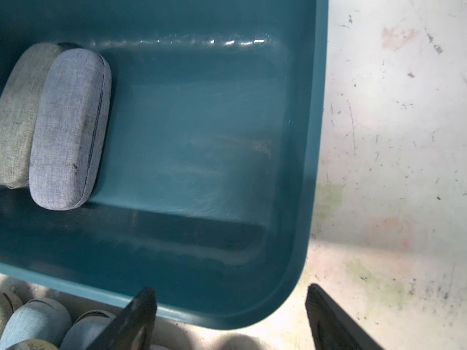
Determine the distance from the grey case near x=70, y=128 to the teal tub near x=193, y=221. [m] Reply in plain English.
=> Around 0.146 m, point to point.
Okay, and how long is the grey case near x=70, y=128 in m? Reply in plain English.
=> Maybe 0.155 m.
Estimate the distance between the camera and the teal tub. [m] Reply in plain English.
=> Approximately 0.193 m.
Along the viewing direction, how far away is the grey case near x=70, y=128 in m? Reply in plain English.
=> I'd say 0.190 m.
